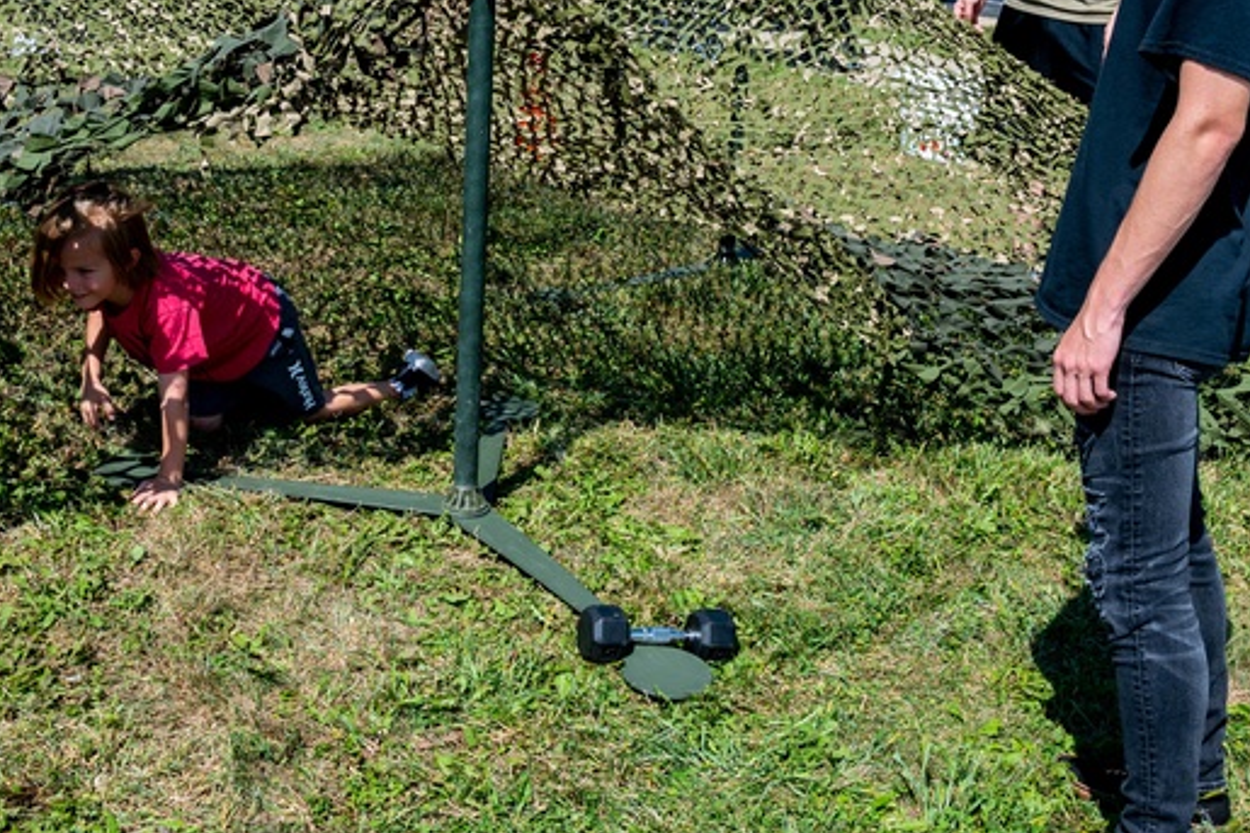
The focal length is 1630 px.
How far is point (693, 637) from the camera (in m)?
3.188
